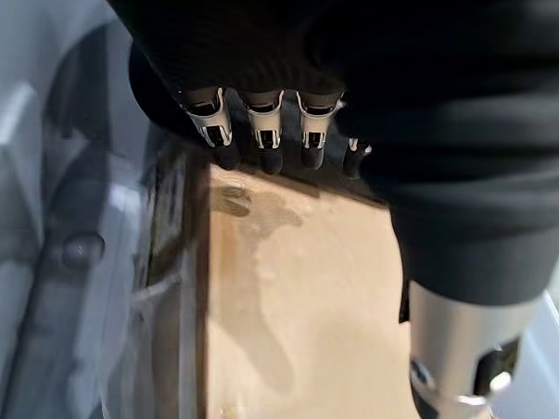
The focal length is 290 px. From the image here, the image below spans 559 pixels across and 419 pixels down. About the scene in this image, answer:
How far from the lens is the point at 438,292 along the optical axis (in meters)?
0.063

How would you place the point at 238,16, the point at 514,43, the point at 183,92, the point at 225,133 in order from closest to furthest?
the point at 514,43, the point at 238,16, the point at 183,92, the point at 225,133

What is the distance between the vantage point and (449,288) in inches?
2.38

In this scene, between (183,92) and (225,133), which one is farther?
(225,133)

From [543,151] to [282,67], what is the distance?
0.189 ft

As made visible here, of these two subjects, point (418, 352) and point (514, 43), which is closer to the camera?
point (514, 43)

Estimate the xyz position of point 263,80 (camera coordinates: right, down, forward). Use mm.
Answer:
(-4, -35, 82)

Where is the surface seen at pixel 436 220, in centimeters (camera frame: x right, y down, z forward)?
(3.0, 0.2, 5.6)

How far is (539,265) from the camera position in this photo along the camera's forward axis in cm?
5.3

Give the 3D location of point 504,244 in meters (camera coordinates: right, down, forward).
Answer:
(0.041, 0.006, 0.052)

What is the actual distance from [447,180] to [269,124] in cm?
10.4

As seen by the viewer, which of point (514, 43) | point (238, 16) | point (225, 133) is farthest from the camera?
point (225, 133)

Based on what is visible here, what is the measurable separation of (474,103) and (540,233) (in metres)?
0.027

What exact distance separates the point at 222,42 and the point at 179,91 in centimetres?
3.1

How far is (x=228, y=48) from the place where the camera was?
2.86 inches

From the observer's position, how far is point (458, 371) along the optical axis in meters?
0.066

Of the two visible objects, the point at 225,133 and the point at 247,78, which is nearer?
the point at 247,78

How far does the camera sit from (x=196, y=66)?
0.081 meters

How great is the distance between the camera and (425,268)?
6.3 centimetres

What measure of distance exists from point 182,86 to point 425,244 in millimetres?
81

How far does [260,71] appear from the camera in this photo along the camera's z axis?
0.259 feet

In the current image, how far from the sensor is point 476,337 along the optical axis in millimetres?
61
